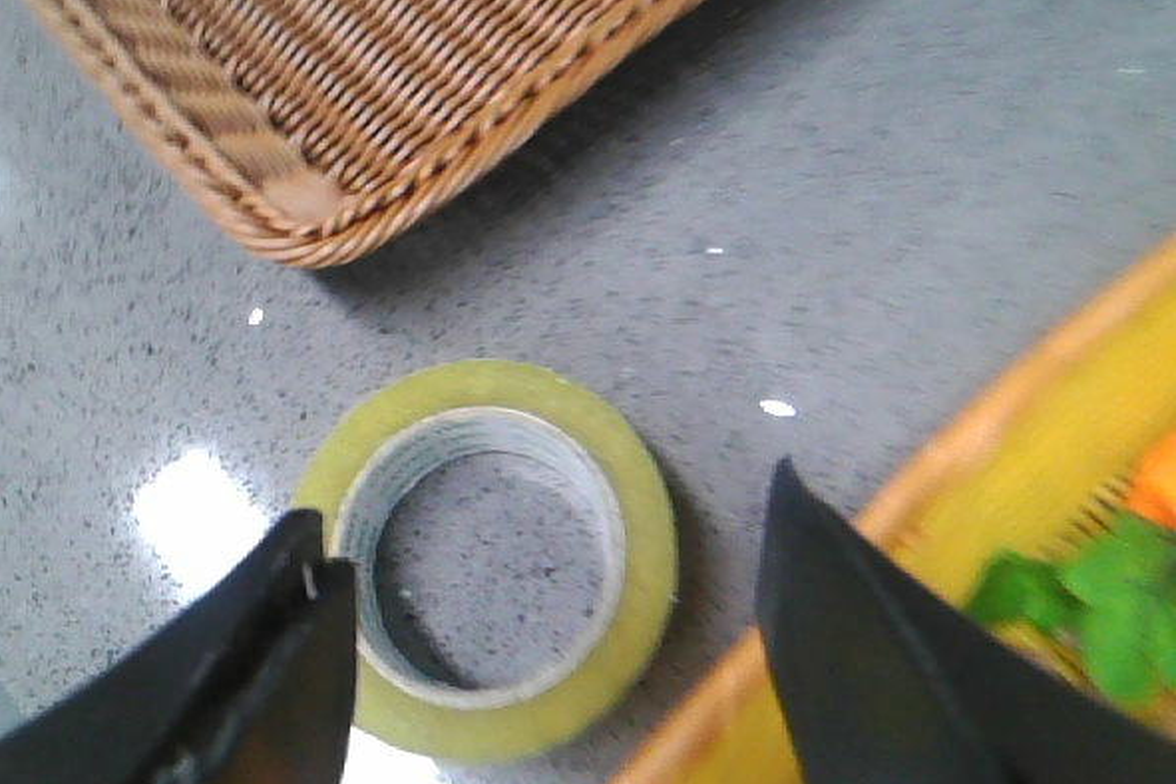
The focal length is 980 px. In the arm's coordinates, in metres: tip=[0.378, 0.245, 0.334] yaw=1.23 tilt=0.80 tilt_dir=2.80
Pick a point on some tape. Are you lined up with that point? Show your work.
Tape: at (462, 408)
Where the gripper would land if it went straight down: (559, 684)
Error right in the picture ≈ -0.027 m
Error up in the picture ≈ 0.075 m
Picture right, in the arm's axes = (cos(yaw), sin(yaw)) = (cos(1.23), sin(1.23)) = (0.334, 0.942)
Picture up, in the arm's axes = (-sin(yaw), cos(yaw)) = (-0.942, 0.334)
Move = error right × picture right + error up × picture up = -0.027 × (0.334, 0.942) + 0.075 × (-0.942, 0.334) = (-0.080, 0.000) m
Goal = tip + move = (0.378, 0.245) + (-0.080, 0.000) = (0.298, 0.245) m
Length of the move = √((-0.080)² + 0.000²) = 0.080 m
Lined up (within 0.02 m)? 0.080 ≥ 0.02, so no
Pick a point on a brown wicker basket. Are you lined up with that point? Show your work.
Brown wicker basket: at (329, 30)
Where the gripper would land if it went straight down: (559, 684)
Error right in the picture ≈ -0.081 m
Error up in the picture ≈ 0.232 m
Picture right, in the arm's axes = (cos(yaw), sin(yaw)) = (cos(1.23), sin(1.23)) = (0.334, 0.942)
Picture up, in the arm's axes = (-sin(yaw), cos(yaw)) = (-0.942, 0.334)
Move = error right × picture right + error up × picture up = -0.081 × (0.334, 0.942) + 0.232 × (-0.942, 0.334) = (-0.246, 0.001) m
Goal = tip + move = (0.378, 0.245) + (-0.246, 0.001) = (0.132, 0.246) m
Length of the move = √((-0.246)² + 0.001²) = 0.246 m
Lined up (within 0.02 m)? 0.246 ≥ 0.02, so no
